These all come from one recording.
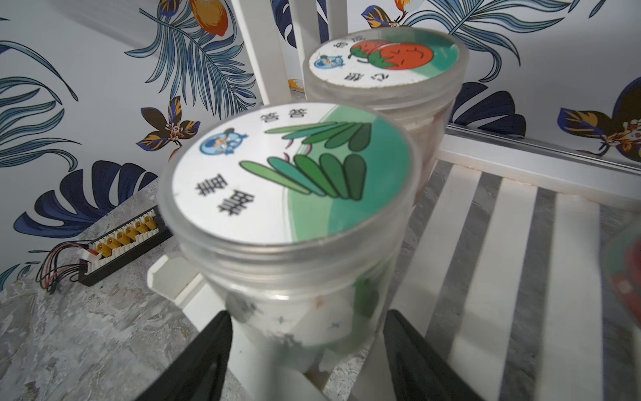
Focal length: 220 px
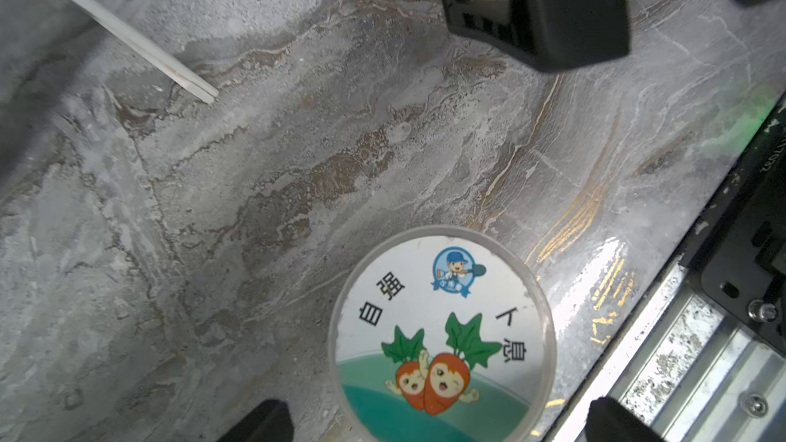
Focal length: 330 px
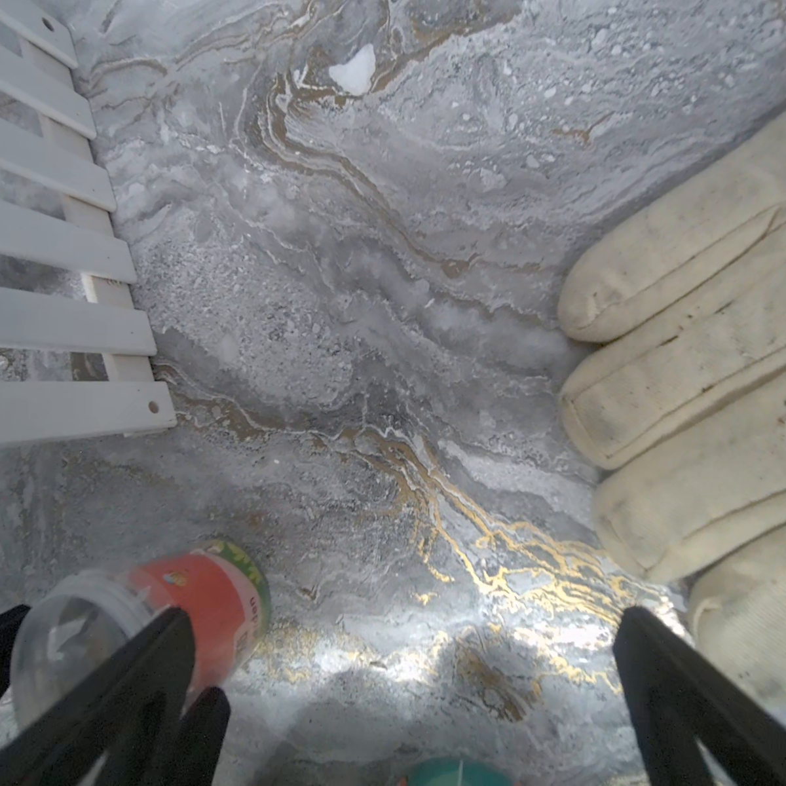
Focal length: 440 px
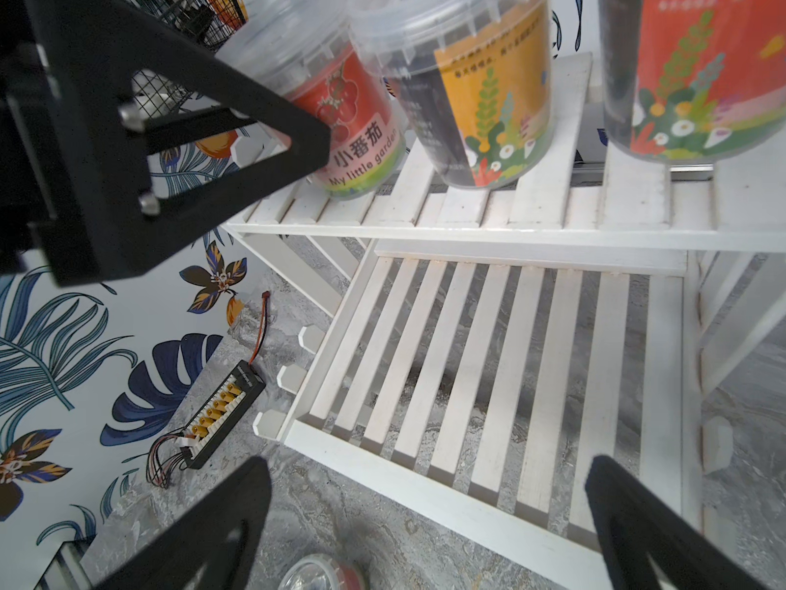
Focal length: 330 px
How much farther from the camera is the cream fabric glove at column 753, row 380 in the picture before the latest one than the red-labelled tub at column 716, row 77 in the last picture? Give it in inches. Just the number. 2.2
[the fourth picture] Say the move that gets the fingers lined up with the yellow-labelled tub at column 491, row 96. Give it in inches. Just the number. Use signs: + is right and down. 0.7, -3.6
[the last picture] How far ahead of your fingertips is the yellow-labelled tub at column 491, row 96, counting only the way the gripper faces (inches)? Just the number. 2.3
